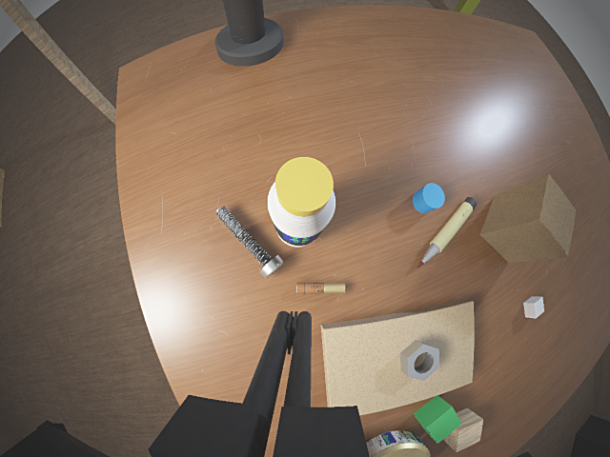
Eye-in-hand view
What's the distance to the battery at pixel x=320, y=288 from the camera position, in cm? 22.8 centimeters
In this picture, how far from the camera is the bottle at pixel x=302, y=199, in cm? 13.1 centimeters
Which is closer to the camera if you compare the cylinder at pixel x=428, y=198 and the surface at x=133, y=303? The cylinder at pixel x=428, y=198
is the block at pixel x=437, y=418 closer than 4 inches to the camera No
